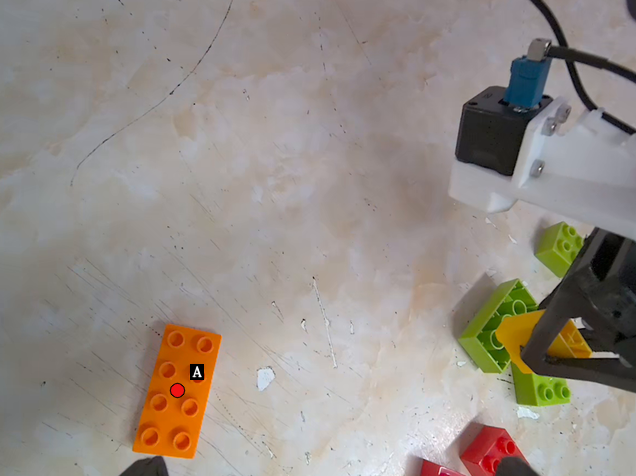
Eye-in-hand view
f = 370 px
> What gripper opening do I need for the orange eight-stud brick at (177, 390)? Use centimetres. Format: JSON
{"answer_cm": 3.2}
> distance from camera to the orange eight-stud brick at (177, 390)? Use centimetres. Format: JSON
{"answer_cm": 20.2}
